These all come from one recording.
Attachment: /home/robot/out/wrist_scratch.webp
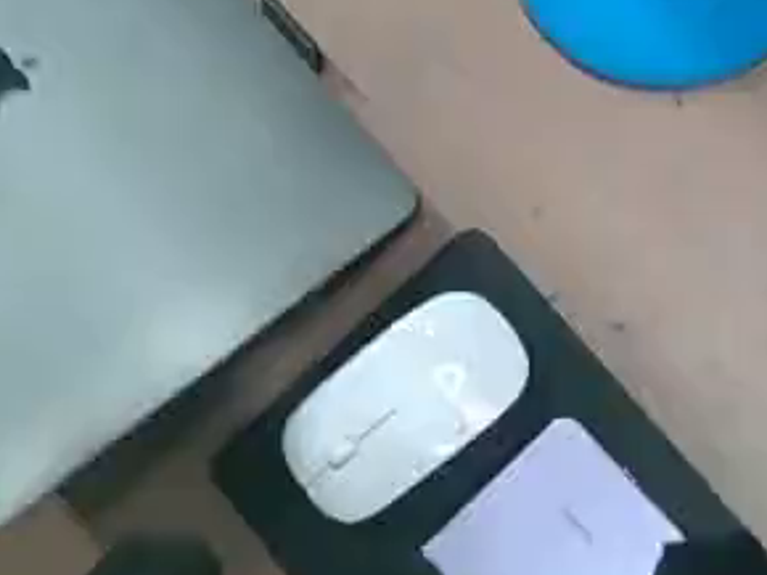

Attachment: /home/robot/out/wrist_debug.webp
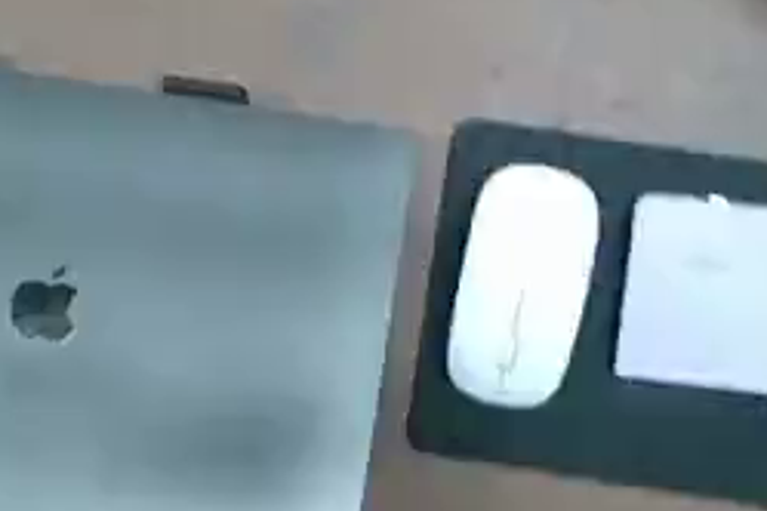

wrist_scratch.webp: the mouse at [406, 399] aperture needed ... 2.3 in
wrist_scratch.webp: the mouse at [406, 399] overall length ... 4.5 in
